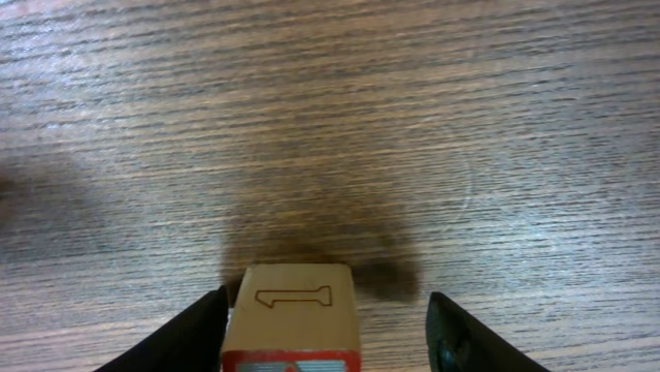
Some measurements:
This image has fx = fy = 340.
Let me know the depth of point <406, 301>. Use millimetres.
102
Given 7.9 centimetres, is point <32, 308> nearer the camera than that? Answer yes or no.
no
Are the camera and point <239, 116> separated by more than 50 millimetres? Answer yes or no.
yes
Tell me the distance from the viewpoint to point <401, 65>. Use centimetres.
7.7
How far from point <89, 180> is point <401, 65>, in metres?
0.083
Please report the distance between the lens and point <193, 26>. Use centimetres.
7.3
